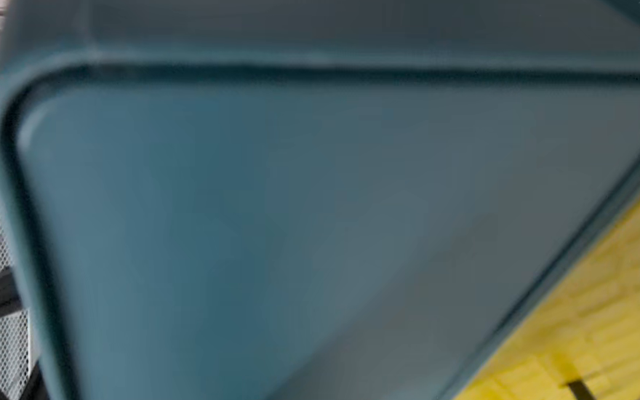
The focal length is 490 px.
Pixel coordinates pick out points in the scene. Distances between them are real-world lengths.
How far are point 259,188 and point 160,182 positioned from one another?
0.034ft

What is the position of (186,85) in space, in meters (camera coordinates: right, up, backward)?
(-0.012, 0.009, -0.040)

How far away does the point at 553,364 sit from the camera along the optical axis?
0.112 meters

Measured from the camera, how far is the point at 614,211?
0.072m

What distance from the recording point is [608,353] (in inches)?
4.54

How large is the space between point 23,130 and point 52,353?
3.1 cm

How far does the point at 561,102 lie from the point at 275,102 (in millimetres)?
30

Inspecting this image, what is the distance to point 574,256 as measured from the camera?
0.077 metres

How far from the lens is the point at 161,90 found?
0.040m

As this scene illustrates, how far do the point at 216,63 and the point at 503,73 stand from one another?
29 millimetres

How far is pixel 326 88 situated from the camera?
1.77 inches

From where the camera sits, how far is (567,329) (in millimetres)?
100

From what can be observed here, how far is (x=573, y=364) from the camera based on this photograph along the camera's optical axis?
0.378ft

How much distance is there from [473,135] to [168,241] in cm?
3.4

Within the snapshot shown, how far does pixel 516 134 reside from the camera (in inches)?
2.22

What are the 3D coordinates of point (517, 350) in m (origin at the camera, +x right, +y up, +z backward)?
(0.036, -0.026, -0.101)

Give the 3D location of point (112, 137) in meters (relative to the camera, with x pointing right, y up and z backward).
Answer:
(-0.019, 0.005, -0.041)

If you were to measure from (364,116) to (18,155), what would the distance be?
0.032 m
